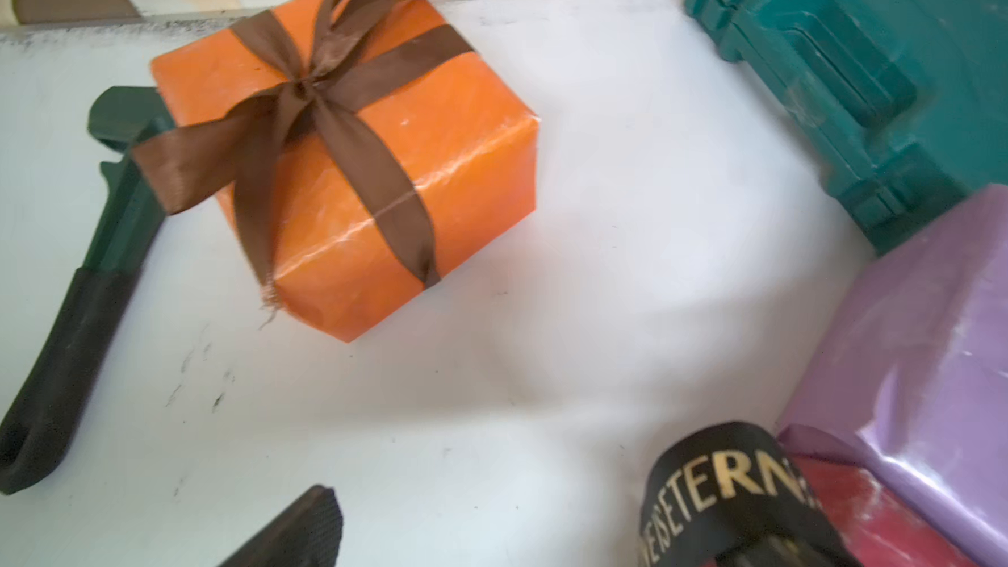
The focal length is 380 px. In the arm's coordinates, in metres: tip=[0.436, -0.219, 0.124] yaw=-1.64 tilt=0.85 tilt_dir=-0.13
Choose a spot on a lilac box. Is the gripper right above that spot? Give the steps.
Lilac box: pixel (932, 397)
Where the gripper would land: (512, 477)
Offset right in the image ≈ 0.147 m
Offset up in the image ≈ 0.027 m
Image right, in the arm's axes = (cos(yaw), sin(yaw)) = (cos(-1.64), sin(-1.64)) = (-0.069, -0.998)
Image up, in the arm's axes = (-sin(yaw), cos(yaw)) = (0.998, -0.069)
Move = offset right · image right + offset up · image up = 0.147 · (-0.069, -0.998) + 0.027 · (0.998, -0.069) = (0.017, -0.149) m
New position = tip + move = (0.436, -0.219) + (0.017, -0.149) = (0.453, -0.368) m
Length of the move = √(0.017² + (-0.149)²) = 0.150 m
Lined up (within 0.02 m)? 0.150 ≥ 0.02, so no
